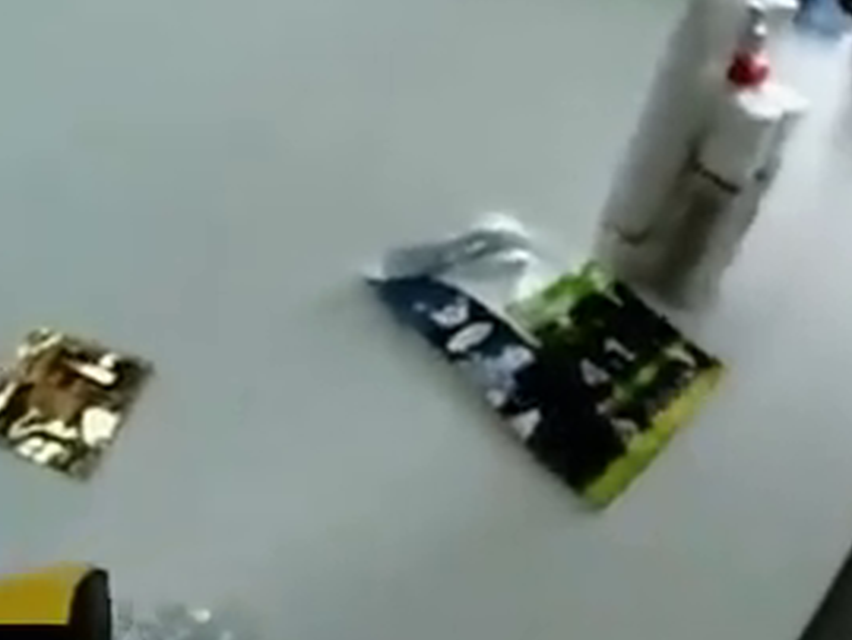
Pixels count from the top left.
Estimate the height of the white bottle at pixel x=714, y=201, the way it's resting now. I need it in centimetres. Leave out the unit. 12.1
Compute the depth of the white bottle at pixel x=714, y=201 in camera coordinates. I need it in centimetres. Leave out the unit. 31.0
